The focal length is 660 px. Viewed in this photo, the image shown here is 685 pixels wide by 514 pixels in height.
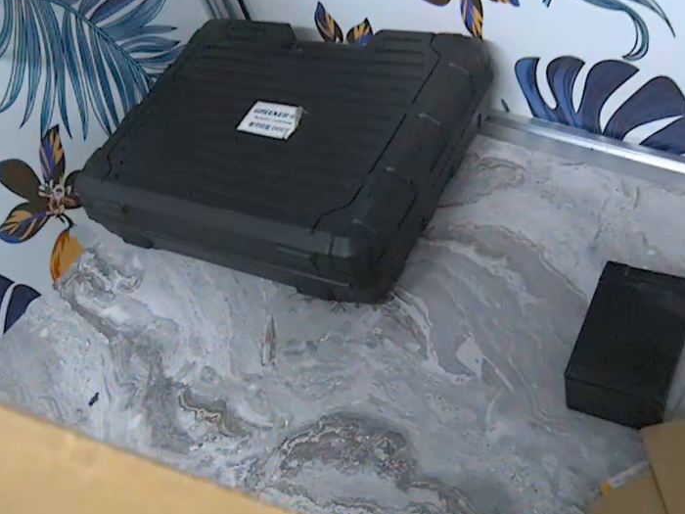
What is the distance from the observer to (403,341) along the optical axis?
0.566m

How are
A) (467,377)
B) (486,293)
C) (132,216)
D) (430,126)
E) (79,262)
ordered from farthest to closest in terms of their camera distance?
(79,262), (132,216), (430,126), (486,293), (467,377)

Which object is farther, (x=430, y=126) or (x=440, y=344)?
(x=430, y=126)

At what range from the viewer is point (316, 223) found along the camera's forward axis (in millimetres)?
574

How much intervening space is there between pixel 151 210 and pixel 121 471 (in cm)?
59.2

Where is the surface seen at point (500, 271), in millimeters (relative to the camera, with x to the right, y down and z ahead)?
(142, 14, 582)

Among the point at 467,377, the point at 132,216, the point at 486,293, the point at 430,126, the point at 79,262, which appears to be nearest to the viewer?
the point at 467,377

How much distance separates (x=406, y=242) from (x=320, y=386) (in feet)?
0.471

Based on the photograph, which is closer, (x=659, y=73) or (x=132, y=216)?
(x=659, y=73)

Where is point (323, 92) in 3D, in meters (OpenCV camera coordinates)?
(-0.016, -0.146, 0.692)

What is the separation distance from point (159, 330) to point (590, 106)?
473mm

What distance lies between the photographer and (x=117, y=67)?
0.831 metres

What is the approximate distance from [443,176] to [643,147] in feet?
0.656

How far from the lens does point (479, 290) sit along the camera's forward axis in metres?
0.576

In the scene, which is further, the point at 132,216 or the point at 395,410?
the point at 132,216

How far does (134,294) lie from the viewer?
27.88 inches

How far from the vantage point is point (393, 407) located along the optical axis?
52.5 centimetres

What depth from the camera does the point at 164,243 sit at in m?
0.717

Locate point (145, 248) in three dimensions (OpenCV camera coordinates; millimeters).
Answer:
(-212, -3, 748)

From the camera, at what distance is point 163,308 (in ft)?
2.238

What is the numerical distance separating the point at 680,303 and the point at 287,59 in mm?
474

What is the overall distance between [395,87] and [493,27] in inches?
4.56

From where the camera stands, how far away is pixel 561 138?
67.2cm
